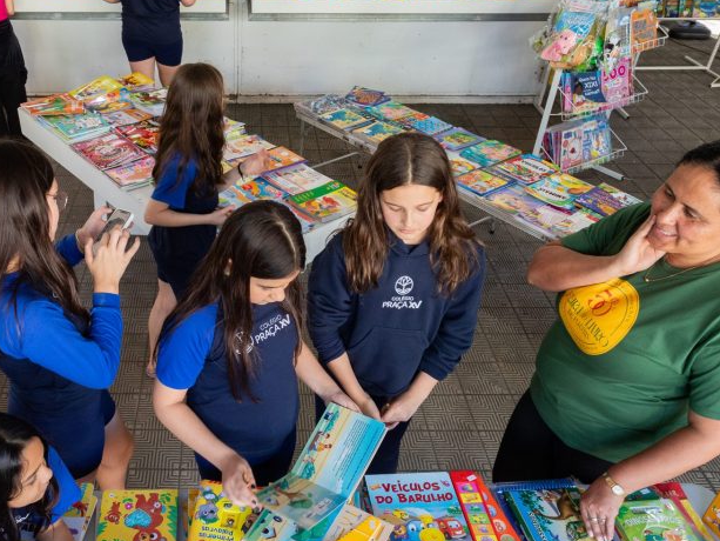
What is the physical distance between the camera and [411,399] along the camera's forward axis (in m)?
2.18

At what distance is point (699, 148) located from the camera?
1688 millimetres

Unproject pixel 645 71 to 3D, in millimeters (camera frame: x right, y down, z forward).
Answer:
(2946, -2113, 7775)

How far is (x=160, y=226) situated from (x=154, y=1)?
258 centimetres

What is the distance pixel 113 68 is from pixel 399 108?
2.89 metres

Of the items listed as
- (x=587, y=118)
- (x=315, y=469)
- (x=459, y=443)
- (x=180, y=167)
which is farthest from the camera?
(x=587, y=118)

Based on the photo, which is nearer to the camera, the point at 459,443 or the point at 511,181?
the point at 459,443

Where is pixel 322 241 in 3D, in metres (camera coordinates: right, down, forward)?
(-0.20, -0.14, 3.27)

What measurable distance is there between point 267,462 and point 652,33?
4.61m

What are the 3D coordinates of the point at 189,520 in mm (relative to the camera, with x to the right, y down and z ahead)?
(-424, 619, 1605)

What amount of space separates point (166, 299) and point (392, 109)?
212 cm

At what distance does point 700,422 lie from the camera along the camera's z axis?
1730 mm

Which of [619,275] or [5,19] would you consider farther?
[5,19]

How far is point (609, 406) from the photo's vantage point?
1.93 metres

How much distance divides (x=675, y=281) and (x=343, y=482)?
917 millimetres

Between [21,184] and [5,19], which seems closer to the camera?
[21,184]

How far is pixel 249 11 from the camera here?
569cm

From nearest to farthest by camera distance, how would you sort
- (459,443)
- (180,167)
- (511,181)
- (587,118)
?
(180,167) < (459,443) < (511,181) < (587,118)

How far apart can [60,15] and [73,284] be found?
4545 millimetres

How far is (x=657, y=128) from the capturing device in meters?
6.47

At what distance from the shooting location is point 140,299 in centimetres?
382

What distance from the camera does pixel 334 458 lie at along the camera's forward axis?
1.64 meters

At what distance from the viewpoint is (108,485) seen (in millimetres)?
2249
